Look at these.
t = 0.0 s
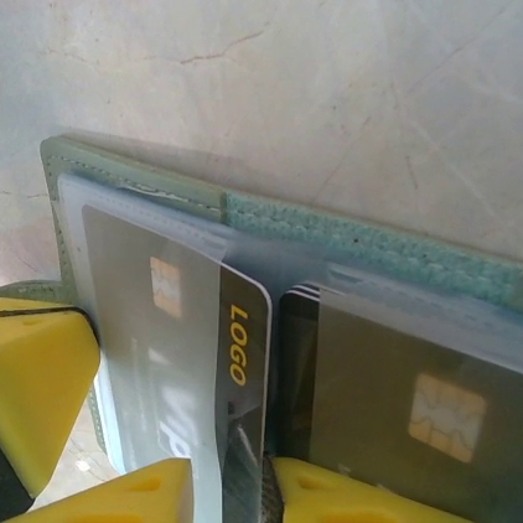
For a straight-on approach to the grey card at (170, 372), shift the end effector 0.5 in left and 0.5 in up.
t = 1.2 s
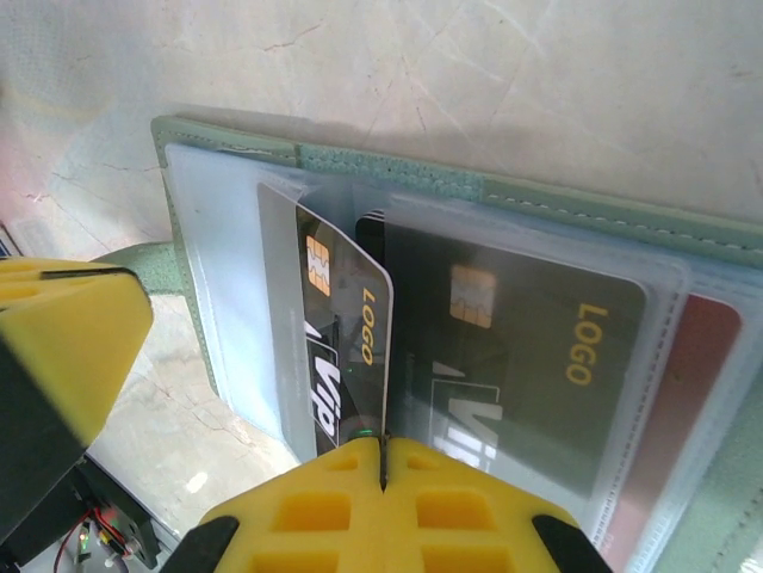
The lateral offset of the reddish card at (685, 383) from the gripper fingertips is 1.9 in right.
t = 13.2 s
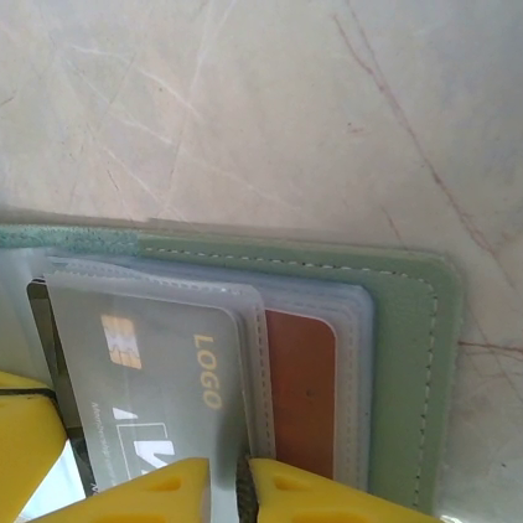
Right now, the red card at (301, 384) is 1.1 in from the gripper tips.
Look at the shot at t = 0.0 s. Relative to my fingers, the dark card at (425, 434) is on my right.
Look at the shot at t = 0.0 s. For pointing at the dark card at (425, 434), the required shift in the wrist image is up.
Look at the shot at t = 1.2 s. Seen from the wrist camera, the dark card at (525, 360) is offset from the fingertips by 1.1 in right.
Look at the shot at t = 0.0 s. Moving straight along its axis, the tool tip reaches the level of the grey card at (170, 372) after 0.7 in.
